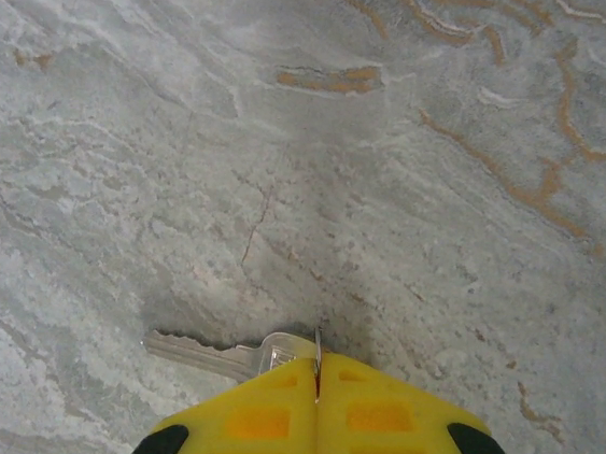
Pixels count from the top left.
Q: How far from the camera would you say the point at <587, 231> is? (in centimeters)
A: 8.6 centimeters
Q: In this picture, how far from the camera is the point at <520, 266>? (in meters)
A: 0.090 meters
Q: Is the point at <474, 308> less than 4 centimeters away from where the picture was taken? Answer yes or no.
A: No
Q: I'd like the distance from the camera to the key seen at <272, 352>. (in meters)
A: 0.106 meters
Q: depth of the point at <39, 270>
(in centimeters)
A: 12.1 centimeters
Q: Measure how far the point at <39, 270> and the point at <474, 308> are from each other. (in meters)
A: 0.117 meters
